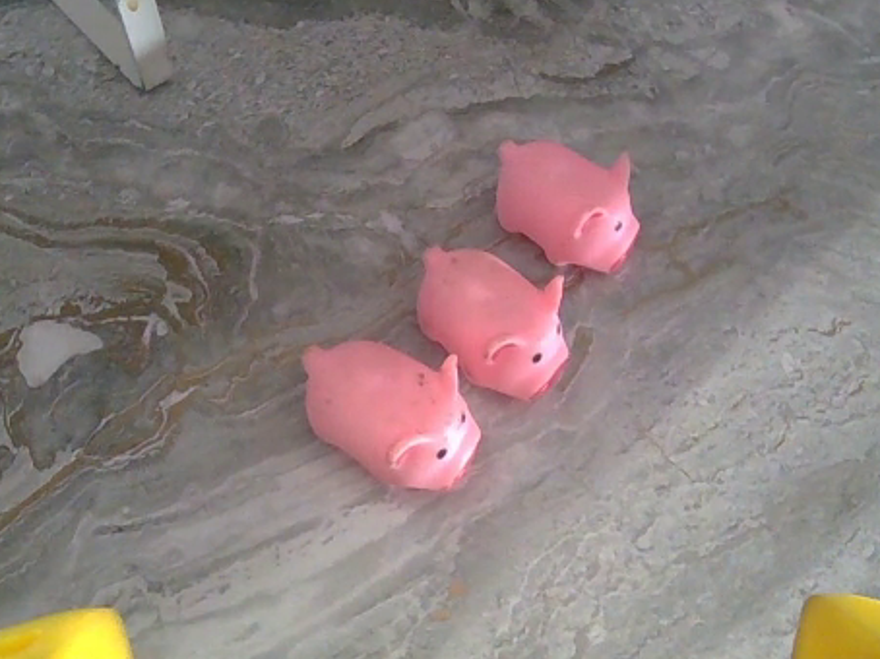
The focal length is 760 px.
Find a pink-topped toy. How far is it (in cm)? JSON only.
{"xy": [559, 200], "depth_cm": 22.5}
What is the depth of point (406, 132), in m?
0.258
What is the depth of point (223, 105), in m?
0.252
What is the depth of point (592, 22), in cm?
29.4
